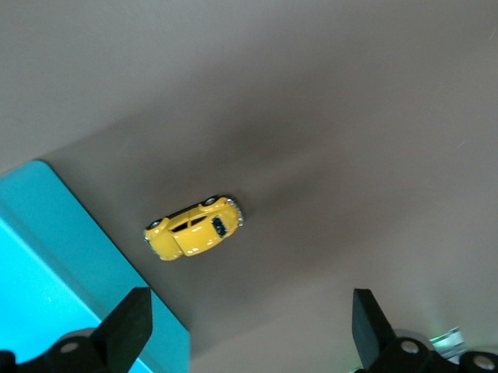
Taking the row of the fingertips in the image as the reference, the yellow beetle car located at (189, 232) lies above it.
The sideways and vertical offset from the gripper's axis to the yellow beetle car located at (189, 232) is 8.1 centimeters to the left and 2.5 centimeters down.
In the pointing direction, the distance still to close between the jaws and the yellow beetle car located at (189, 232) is 19.6 centimeters.
